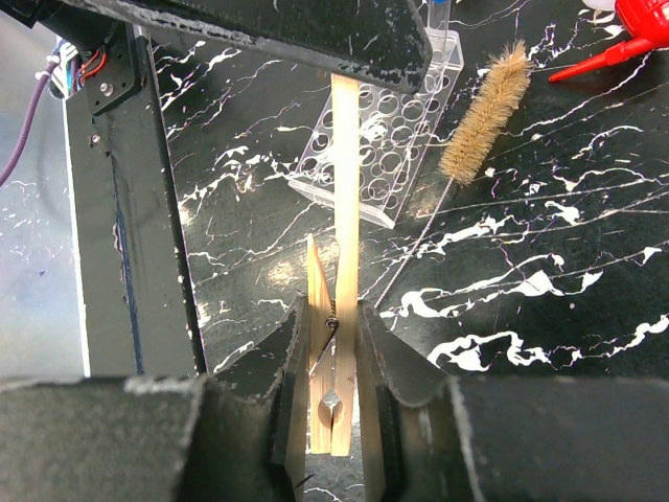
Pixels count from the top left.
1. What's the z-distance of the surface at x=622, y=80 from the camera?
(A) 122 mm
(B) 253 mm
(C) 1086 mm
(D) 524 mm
B
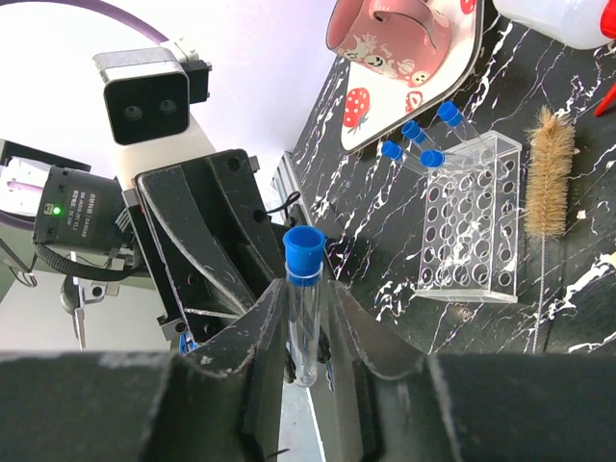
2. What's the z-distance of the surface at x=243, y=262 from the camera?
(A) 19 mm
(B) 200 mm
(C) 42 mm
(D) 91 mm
B
